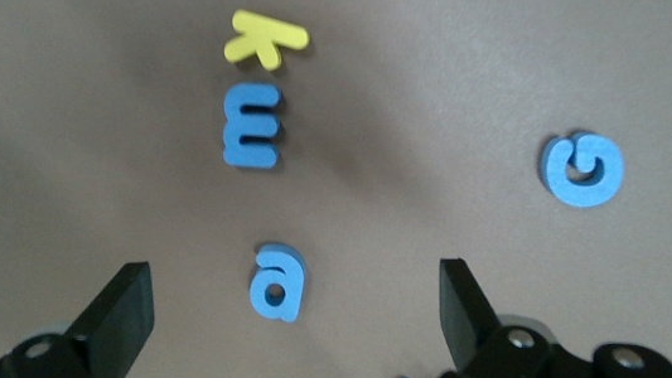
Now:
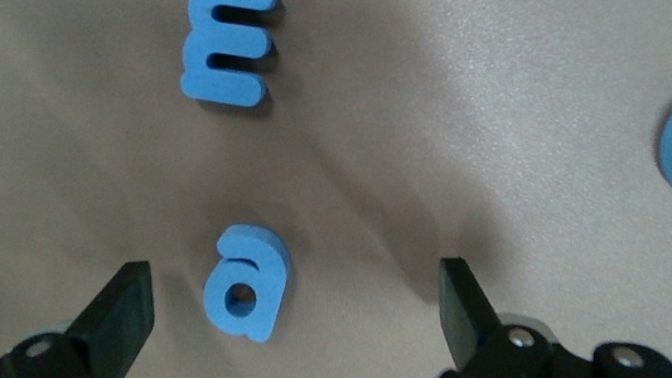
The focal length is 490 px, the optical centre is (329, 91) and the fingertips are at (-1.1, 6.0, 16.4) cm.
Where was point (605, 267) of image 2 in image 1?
[516, 251]
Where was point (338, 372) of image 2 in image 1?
[346, 339]
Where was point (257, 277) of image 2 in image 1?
[285, 279]
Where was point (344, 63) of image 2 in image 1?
[330, 132]
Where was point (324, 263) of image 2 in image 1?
[329, 266]
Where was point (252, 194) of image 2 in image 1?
[276, 223]
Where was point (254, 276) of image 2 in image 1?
[282, 278]
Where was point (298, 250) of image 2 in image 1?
[310, 259]
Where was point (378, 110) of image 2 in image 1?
[355, 161]
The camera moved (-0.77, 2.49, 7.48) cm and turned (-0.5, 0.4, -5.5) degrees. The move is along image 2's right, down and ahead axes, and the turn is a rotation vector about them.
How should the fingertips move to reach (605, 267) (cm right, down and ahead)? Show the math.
Match in image 1: (516, 251)
Lens distortion: small
Without the rotation = (516, 251) rotated by (0.5, -0.4, 5.5) degrees = (496, 263)
Parallax in x = 496 - 605 = -109 px
Pixels from centre = 496 - 329 = 167 px
Depth = (focal length * move right - pixels from centre * move ahead) / parallax = (490 * (-0.77) - 167 * 7.48) / (-109) = (-377.3 - 1249.16) / (-109) = -1626.46 / (-109) = 14.9 cm
Right of the camera ~ 8.5 cm
Down from the camera ~ 5.5 cm
From the fingertips = (right, down, depth) - fingertips = (8.5, 5.5, 14.9) - (-1.1, 6.0, 16.4) = (9.6, -0.5, -1.5) cm
Is that point where the fingertips would close? no
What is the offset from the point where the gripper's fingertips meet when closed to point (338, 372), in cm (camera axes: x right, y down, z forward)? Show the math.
Match in image 1: (346, 339)
Lens distortion: small
Without the rotation = (346, 339) rotated by (0.5, -0.4, 5.5) degrees = (319, 334)
Parallax in y = 334 - 372 = -38 px
Pixels from centre = 334 - 91 = 243 px
Depth = (focal length * move down - pixels from centre * move ahead) / parallax = (490 * 2.49 - 243 * 7.48) / (-38) = (1220.1 - 1817.64) / (-38) = -597.54 / (-38) = 15.7 cm
Right of the camera = (x - centre x) * depth / focal length = (338 - 329) * 15.7 / 490 = 0.3 cm
Down from the camera = (y - centre y) * depth / focal length = (372 - 91) * 15.7 / 490 = 9.0 cm
From the fingertips = (right, down, depth) - fingertips = (0.3, 9.0, 15.7) - (-1.1, 6.0, 16.4) = (1.4, 3.0, -0.7) cm
Is that point where the fingertips would close? no
